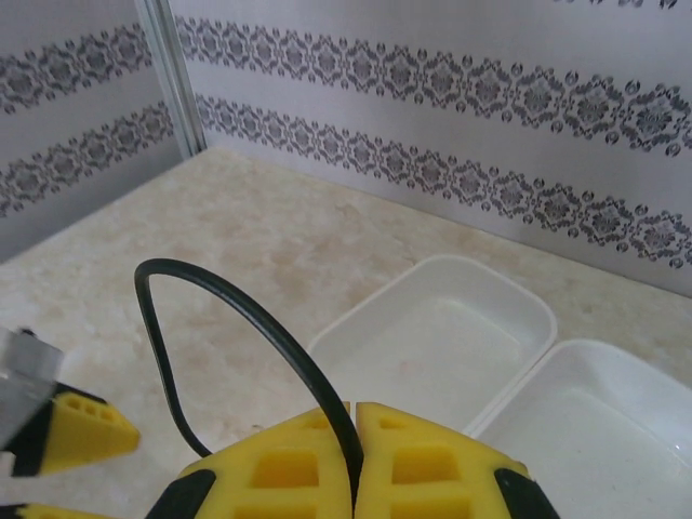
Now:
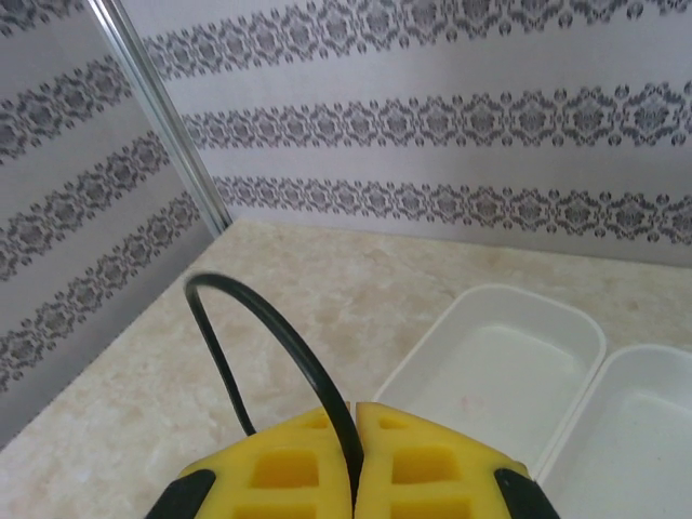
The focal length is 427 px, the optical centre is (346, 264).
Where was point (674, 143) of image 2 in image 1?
[667, 153]
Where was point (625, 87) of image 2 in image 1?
[637, 82]
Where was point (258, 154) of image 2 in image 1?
[249, 78]
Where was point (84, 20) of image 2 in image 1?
out of view
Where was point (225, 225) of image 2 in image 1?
[198, 149]
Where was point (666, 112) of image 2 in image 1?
[669, 119]
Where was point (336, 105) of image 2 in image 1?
[342, 40]
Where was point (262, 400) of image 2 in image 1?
[196, 326]
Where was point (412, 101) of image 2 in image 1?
[421, 52]
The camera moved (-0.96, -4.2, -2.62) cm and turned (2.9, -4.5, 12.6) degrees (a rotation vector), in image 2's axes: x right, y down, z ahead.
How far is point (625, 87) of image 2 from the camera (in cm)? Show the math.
Match in image 1: (637, 82)
Lens distortion: small
Corrected for the turn = (637, 82) rotated by (-2.9, 4.5, -12.6) degrees = (634, 34)
Shift in y = 34 − 87 = -53 px
Pixels from centre = 34 − 264 = -230 px
Depth = (focal length × move down − pixels from centre × move ahead) / shift = (427 × (-4.2) − (-230) × (-2.62)) / (-53) = (-1793.4 − 602.6) / (-53) = -2396 / (-53) = 45.2 cm
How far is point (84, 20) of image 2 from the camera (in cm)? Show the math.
Match in image 1: out of view, so can't triangulate
Estimated depth ≈ 66.3 cm
